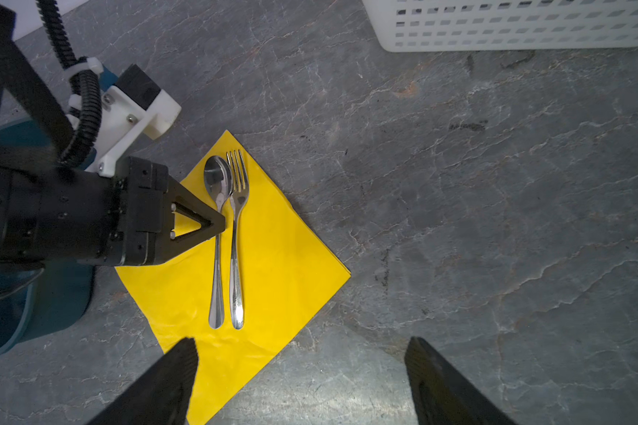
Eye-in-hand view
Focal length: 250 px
To slide the spoon at 217,257 away from the centre of the photo, which side of it should I push, right or left?
Right

Swinging the camera to the left, is the teal tub at 60,303 lost from view later or earlier than the middle of the current shot?
Later

